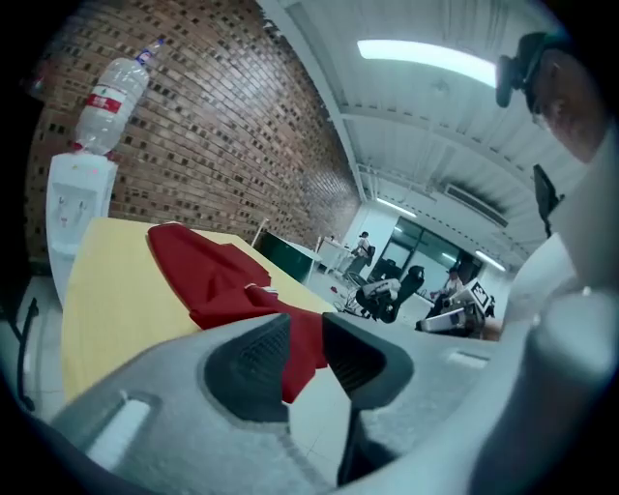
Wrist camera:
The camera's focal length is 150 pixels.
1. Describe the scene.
A gripper with black fingers is at a piece of dark red fabric that lies partly on a pale yellow table. A water dispenser stands by a brick wall on the left, and a person wearing a dark cap is at the upper right. In the background is a bright room with people, chairs and other equipment.
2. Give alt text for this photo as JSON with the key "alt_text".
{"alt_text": "Fisheye view from a gripper holding dark red fabric beside a pale yellow table in a room with a brick wall."}
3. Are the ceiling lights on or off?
The ceiling lights are on.
4. Please determine whether point (374, 135) is closer to the camera than the cloth at (209, 270). Yes or no?
No
